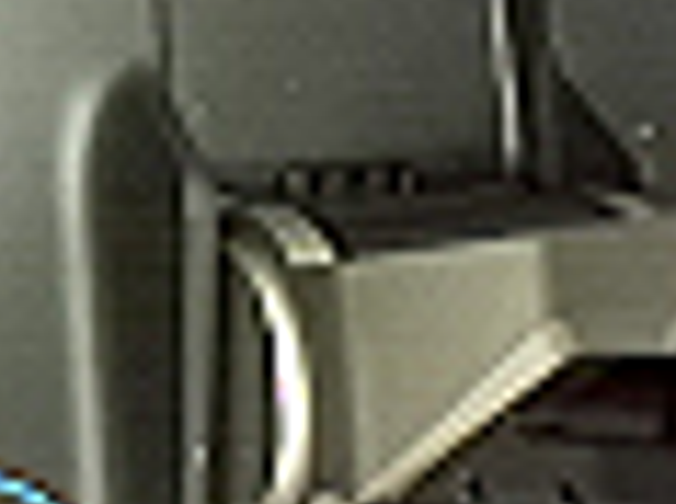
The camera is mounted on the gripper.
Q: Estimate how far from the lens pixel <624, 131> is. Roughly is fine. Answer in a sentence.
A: Pixel <624, 131> is at a depth of 508 mm.
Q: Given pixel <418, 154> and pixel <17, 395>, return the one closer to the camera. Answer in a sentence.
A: Between pixel <17, 395> and pixel <418, 154>, the nearer to the camera turns out to be pixel <17, 395>.
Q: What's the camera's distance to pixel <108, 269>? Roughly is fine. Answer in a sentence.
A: Pixel <108, 269> sits 380 mm from the camera.
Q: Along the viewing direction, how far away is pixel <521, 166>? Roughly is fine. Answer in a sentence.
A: The range from the camera to pixel <521, 166> is 511 mm.
